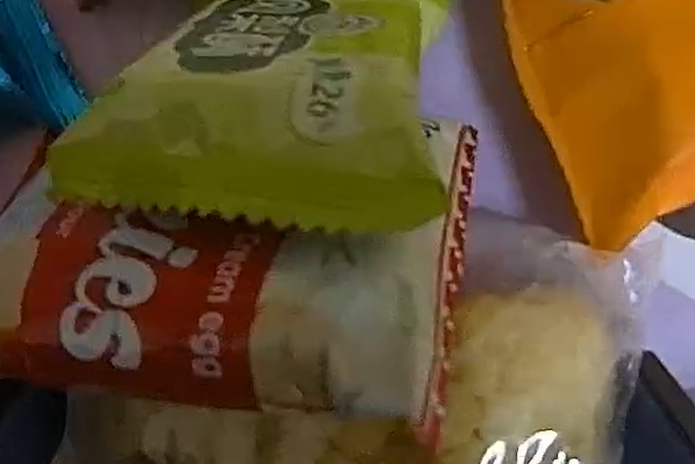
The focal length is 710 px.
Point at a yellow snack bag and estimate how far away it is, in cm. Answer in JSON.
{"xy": [674, 88], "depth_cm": 10.5}
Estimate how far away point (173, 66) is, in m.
0.092
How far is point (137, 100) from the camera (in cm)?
8.7
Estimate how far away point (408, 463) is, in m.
0.085
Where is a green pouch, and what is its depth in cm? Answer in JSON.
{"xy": [280, 105], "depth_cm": 8.3}
